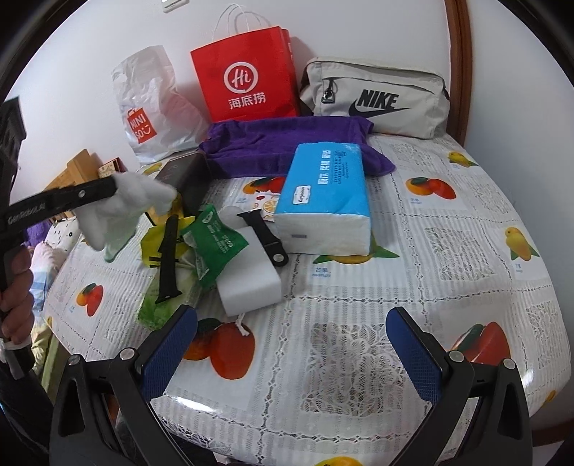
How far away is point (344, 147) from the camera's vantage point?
267 millimetres

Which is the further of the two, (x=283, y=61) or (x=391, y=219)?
(x=283, y=61)

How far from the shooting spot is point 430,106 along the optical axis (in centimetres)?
36.6

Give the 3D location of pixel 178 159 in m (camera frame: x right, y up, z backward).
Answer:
(-0.187, 0.128, -0.336)

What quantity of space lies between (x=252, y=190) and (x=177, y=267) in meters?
0.175

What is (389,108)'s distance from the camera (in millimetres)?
394

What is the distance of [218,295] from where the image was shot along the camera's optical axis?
210 millimetres

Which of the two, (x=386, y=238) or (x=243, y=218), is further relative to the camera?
(x=243, y=218)

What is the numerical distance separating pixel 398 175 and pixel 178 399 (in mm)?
394

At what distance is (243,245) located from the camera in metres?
0.172

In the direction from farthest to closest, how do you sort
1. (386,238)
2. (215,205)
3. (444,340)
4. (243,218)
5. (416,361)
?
(215,205), (243,218), (386,238), (444,340), (416,361)

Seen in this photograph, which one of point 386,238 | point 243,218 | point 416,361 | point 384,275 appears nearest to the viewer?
point 416,361

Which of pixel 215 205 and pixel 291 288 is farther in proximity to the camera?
pixel 215 205

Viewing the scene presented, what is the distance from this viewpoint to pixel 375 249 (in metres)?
0.219

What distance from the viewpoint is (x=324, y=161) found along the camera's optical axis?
24.6cm

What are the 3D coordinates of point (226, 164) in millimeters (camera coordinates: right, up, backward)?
(-104, 119, -358)

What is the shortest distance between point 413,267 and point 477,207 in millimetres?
175

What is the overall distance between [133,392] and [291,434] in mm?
129

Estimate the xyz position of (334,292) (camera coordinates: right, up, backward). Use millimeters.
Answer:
(42, -54, -192)

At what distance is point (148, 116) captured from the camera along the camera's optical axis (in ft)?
1.377

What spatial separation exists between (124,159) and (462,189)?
1111mm

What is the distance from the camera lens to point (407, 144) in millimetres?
387

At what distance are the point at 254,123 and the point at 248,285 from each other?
1.473 feet
